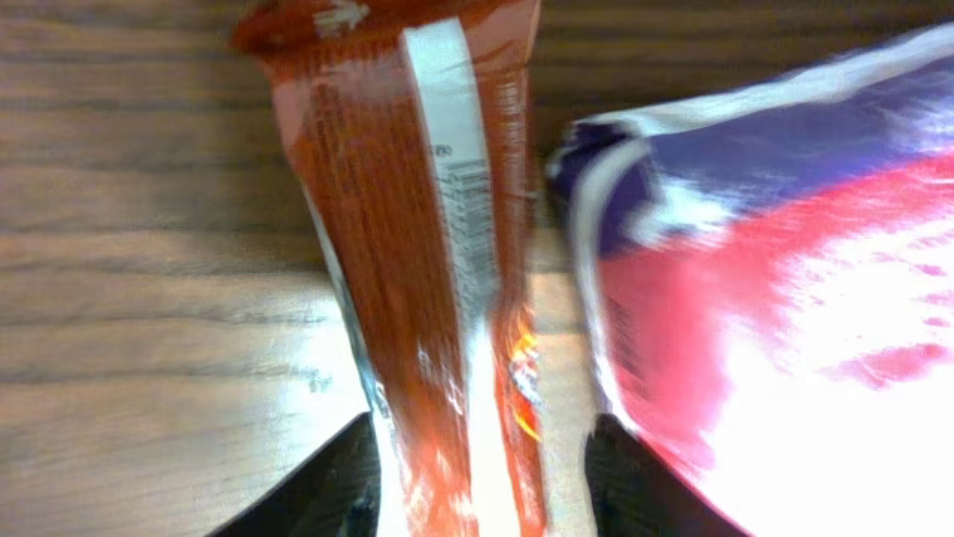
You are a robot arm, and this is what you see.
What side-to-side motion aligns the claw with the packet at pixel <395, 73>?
The sideways correction needed to align the end effector with the packet at pixel <395, 73> is 11 millimetres to the left.
